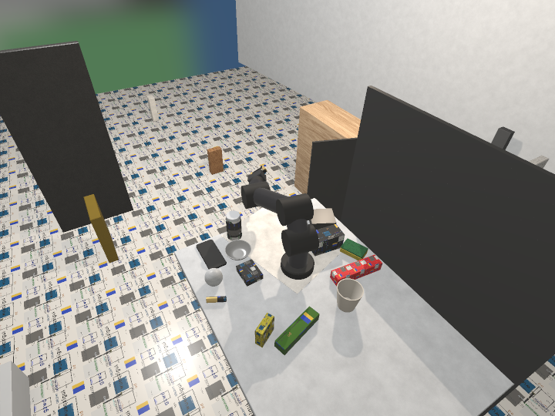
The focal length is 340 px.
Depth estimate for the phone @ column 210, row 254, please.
1.38 m
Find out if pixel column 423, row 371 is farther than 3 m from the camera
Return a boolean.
false
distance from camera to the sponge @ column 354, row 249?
1.39 m
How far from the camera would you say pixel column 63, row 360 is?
1.97 m
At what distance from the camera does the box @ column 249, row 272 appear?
1.29 m
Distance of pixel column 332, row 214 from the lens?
1.54 m
